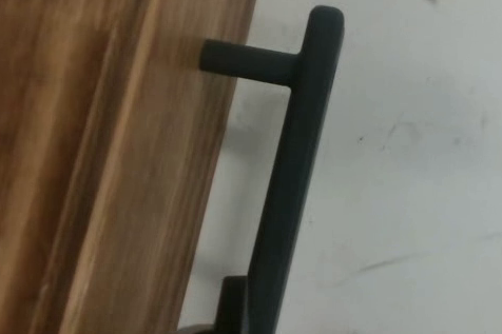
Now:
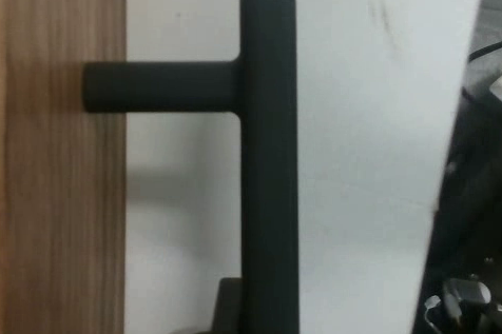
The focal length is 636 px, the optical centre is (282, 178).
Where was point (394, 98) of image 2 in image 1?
out of view
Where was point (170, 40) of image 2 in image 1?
out of view
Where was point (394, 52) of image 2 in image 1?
out of view
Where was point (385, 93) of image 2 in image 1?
out of view
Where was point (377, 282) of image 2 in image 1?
out of view
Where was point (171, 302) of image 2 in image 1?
out of view
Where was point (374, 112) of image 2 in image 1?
out of view
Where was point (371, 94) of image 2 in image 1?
out of view
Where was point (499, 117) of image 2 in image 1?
out of view
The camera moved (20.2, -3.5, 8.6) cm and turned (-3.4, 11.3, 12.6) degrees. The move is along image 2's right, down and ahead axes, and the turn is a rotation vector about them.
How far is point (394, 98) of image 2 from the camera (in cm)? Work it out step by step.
In image 1: out of view, so can't triangulate
Depth by eye ≈ 24.4 cm
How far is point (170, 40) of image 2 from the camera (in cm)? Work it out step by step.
In image 1: out of view, so can't triangulate
Depth by eye ≈ 24.2 cm
